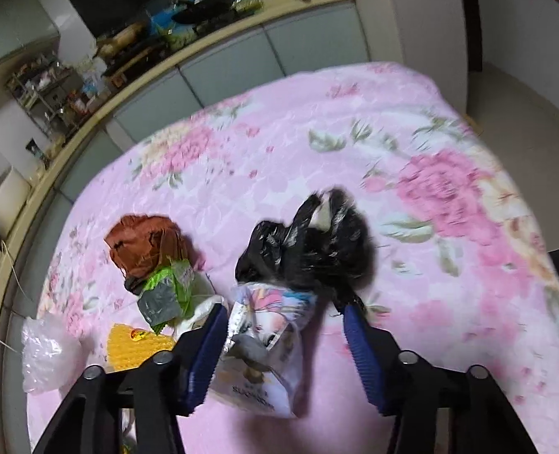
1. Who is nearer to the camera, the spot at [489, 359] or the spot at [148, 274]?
The spot at [489, 359].
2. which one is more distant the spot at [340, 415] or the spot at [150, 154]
The spot at [150, 154].
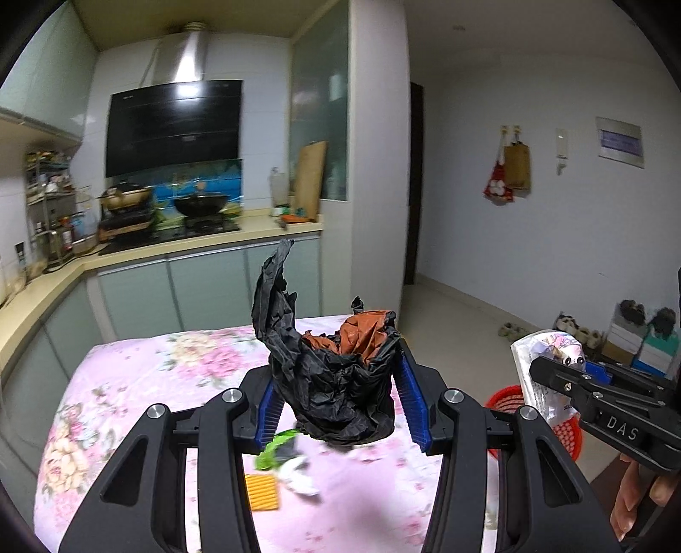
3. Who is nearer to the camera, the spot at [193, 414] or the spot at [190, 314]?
The spot at [193, 414].
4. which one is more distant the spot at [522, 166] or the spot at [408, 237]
The spot at [408, 237].
